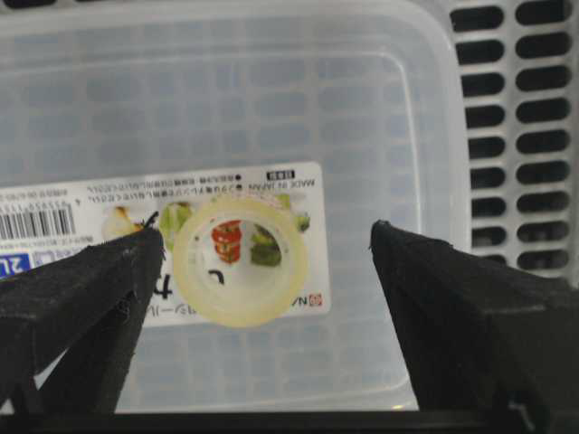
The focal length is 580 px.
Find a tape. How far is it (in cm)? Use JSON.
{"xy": [256, 293], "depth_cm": 19.2}
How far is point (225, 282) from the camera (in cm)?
19.2
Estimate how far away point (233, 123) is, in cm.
18.2
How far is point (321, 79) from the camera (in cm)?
17.9
